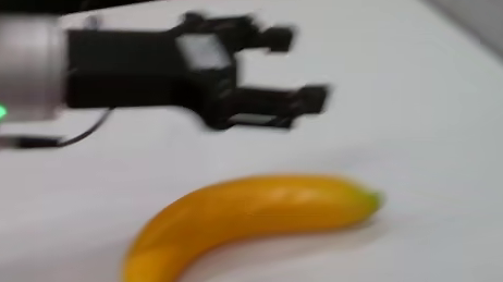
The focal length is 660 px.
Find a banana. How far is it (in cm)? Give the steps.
Location: (242, 220)
Edge pixels: (123, 280), (341, 177)
Span in pixels = sqrt((341 - 123)^2 + (280 - 177)^2) = 241 px
Actual span: about 16.8 cm
Distance = focal length * actual span / span in pixels = 660 * 16.8 / 241 = 46.0 cm
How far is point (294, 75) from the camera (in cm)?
68.3
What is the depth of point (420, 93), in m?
0.665
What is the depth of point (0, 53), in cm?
33.4
